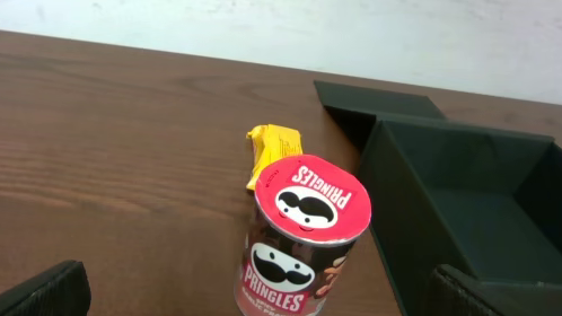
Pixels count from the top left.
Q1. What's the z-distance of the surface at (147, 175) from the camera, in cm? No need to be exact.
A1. 35

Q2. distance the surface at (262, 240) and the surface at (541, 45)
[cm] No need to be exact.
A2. 70

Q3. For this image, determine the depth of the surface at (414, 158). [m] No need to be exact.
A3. 0.40

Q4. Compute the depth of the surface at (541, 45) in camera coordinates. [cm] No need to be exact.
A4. 67

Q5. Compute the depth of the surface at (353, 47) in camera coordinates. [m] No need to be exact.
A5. 0.64

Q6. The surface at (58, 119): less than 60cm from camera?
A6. yep

